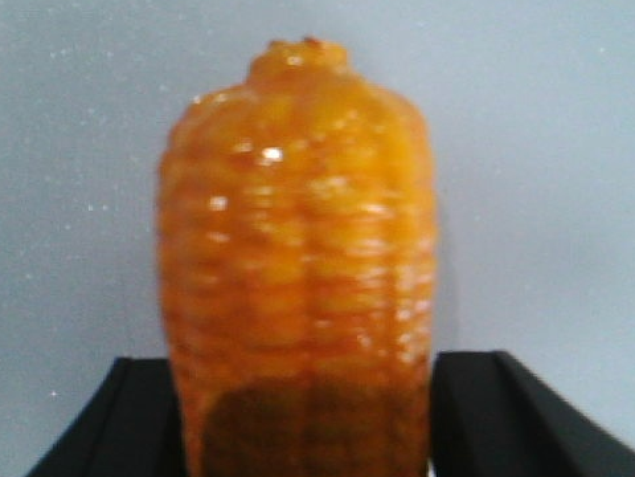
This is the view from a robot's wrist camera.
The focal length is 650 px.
How far off is the spot at pixel (531, 151) from whoever took this picture?
133 mm
How much distance lies between the spot at pixel (57, 92) and the spot at pixel (32, 88), point to point?
5 mm
How much distance separates the camera from the spot at pixel (9, 138)?
125 mm
Check whether the distance from the camera to the spot at pixel (552, 317) is below 90 mm. Reply YES or NO.
NO
Find the depth of the spot at pixel (57, 92).
125 mm
how far away is the spot at pixel (531, 151) from the spot at pixel (252, 361)
78 mm
Between the spot at pixel (32, 88) and the spot at pixel (252, 361), which is nearer the lens?
the spot at pixel (252, 361)
